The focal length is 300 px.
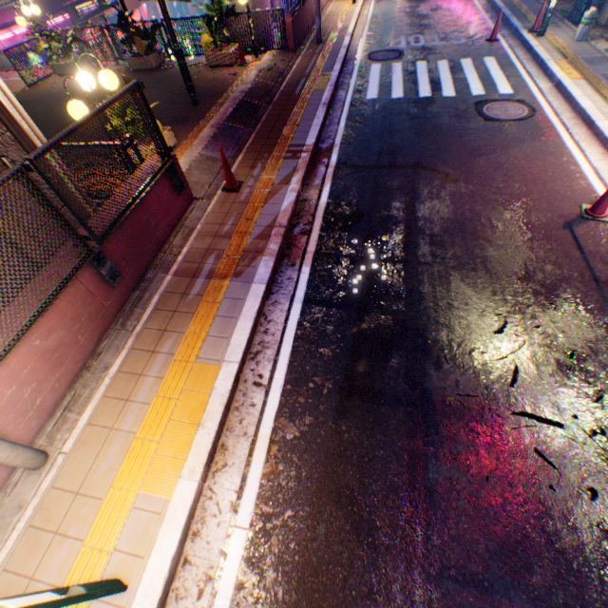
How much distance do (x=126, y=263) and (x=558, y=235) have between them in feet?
23.1

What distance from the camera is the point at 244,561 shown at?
2.93 metres

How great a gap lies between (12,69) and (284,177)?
57.7 feet

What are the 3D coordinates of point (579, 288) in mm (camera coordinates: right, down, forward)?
(4015, -229, 4438)

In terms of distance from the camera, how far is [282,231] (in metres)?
5.54

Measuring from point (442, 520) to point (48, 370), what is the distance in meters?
4.67

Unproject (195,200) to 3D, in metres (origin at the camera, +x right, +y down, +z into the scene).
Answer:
(-2.27, -2.15, 6.34)

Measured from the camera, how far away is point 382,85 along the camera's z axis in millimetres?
9867

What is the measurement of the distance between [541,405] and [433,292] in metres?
1.92

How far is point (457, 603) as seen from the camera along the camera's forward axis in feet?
8.59

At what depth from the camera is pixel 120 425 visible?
3.64 metres

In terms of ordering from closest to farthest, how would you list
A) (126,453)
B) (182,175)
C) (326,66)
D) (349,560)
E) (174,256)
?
(349,560) < (126,453) < (174,256) < (182,175) < (326,66)

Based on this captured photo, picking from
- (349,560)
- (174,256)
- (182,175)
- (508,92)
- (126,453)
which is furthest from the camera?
(508,92)

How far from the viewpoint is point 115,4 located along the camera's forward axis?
69.9 feet

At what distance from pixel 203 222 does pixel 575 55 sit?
12285 millimetres

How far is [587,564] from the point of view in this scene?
2.69 m

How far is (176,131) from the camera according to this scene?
826 cm

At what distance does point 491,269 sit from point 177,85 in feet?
38.5

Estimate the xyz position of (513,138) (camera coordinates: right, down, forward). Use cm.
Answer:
(490, -388, 712)

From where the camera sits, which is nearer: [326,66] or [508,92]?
[508,92]

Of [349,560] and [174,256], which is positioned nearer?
[349,560]

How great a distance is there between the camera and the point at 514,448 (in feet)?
10.8

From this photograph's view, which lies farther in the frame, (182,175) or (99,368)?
(182,175)
